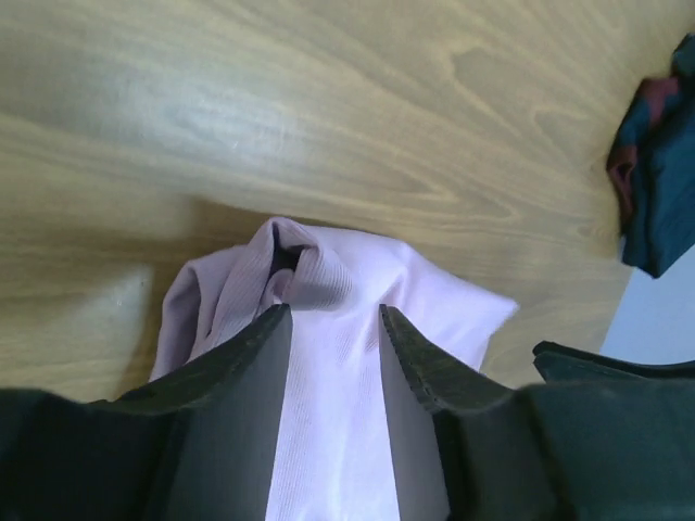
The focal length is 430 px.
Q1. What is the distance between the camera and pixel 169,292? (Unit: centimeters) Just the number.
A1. 16

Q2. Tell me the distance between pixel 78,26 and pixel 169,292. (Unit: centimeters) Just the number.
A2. 9

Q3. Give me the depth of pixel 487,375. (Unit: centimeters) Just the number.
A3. 8

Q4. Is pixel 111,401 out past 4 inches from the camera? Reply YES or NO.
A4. NO.

